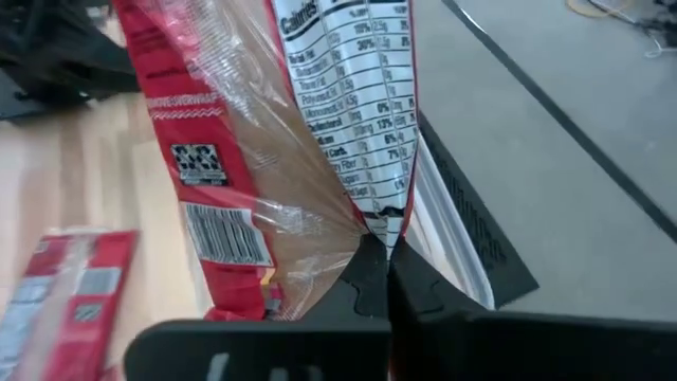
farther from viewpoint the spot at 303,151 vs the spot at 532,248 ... The spot at 532,248.
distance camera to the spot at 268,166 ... 5.0 inches.
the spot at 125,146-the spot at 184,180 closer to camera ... The spot at 184,180.
